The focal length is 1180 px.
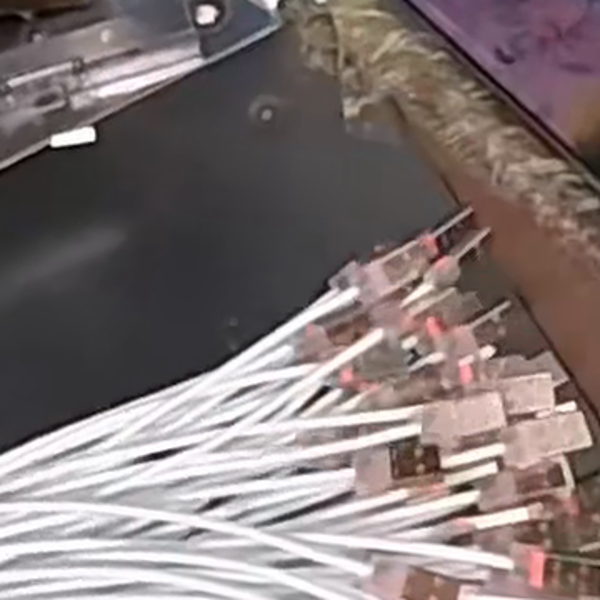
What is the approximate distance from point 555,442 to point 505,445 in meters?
0.016

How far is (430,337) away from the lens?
0.382 metres

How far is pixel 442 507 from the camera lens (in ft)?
1.192

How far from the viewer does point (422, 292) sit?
1.265ft

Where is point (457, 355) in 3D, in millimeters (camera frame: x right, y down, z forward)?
(50, 17, 379)

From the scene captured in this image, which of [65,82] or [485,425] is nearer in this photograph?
[485,425]

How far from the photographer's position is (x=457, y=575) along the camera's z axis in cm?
35.4

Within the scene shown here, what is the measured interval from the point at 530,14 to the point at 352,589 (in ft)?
0.681

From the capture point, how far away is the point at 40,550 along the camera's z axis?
1.225 ft

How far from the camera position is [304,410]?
0.383 meters

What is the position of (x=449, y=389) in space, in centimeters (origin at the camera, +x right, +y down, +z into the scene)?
(4.7, 2.8, 37.9)

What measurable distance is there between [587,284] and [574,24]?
9.3 centimetres

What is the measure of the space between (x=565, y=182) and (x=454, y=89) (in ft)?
0.173

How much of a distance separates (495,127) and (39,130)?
0.553ft

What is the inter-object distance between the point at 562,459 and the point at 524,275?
6.8 cm

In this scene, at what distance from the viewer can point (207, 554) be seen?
361 millimetres

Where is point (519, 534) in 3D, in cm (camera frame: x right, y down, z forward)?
(6.3, 6.7, 35.1)

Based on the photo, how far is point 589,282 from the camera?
0.401m

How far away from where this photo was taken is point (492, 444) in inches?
14.38
